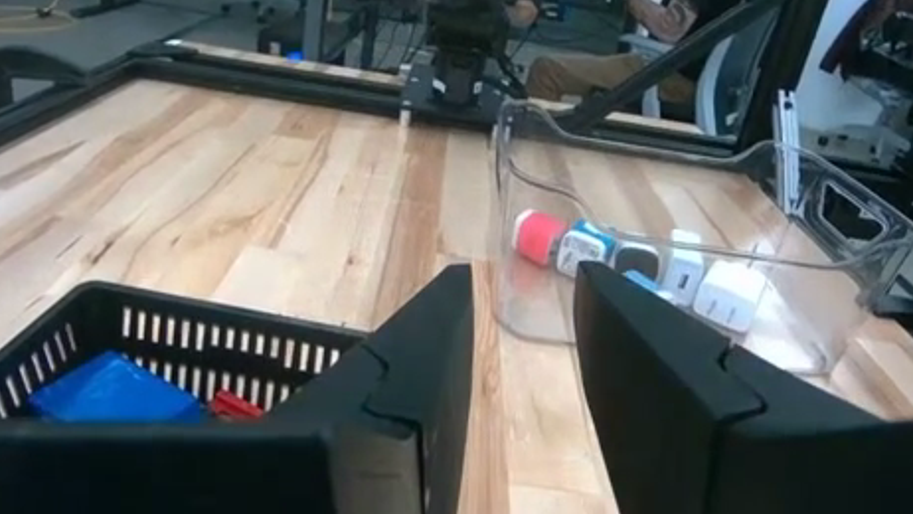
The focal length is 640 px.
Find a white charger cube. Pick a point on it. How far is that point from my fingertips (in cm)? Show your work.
Where the fingertips would meet: pixel (532, 292), depth: about 11.0 cm
White charger cube: pixel (734, 285), depth: about 40.1 cm
Ahead = object depth - fingertip depth = 40.1 - 11.0 = 29.1 cm
Right of the fingertips: about 15.4 cm
Down from the fingertips: about 4.7 cm
Distance = sqrt(ahead^2 + right^2 + down^2) = sqrt(29.1^2 + 15.4^2 + 4.7^2) = 33.3 cm
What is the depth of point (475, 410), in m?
0.342
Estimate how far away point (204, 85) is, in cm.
75.0
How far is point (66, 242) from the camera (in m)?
0.418
